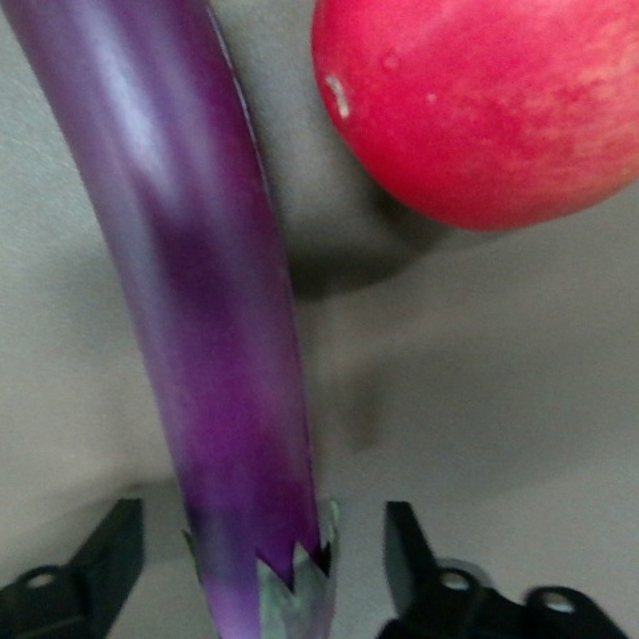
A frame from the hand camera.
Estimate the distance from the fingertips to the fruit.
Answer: 5 in
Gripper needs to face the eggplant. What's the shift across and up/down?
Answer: left by 0 in and up by 3 in
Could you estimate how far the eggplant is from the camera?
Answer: 4 in
